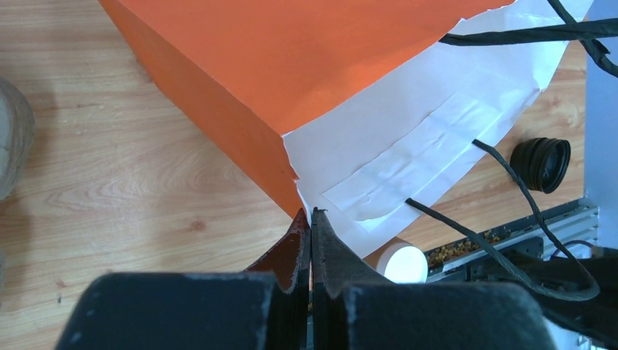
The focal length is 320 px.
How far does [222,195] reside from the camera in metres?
0.349

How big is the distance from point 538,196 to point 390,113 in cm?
50.4

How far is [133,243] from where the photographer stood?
317 mm

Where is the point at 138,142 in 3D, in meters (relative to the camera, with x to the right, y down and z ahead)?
(-0.175, -0.035, 0.310)

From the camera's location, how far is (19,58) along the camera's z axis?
267mm

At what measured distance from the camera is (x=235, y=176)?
0.353 metres

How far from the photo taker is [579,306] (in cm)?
22.3

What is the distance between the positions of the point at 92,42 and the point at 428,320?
362mm

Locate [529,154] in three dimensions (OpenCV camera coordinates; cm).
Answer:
(35.8, -4.0, 52.0)

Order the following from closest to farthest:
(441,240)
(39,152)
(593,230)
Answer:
(39,152) → (441,240) → (593,230)

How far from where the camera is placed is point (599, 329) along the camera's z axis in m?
0.210

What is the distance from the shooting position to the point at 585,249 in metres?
0.683

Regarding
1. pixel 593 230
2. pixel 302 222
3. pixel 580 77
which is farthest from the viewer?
pixel 593 230

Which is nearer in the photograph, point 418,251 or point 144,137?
point 144,137

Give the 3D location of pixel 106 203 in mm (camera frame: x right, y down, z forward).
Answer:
(-203, 24, 304)

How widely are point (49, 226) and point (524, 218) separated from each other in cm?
70.5

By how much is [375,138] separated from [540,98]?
1.615ft

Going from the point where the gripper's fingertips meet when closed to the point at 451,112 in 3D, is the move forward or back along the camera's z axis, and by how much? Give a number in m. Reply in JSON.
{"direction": "forward", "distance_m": 0.106}

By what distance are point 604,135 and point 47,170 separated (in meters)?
0.922

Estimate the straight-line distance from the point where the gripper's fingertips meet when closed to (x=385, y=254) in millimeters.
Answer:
207

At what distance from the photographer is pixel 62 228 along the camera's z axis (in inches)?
11.44

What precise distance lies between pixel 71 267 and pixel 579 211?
889mm

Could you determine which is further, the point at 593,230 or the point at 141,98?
the point at 593,230

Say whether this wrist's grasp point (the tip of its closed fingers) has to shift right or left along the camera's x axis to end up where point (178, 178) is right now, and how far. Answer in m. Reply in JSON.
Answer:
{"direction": "left", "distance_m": 0.141}

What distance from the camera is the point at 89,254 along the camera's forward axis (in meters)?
0.302

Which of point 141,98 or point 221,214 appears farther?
point 221,214

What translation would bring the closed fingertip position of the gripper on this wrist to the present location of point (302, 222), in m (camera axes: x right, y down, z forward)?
(-0.004, 0.000, -0.027)
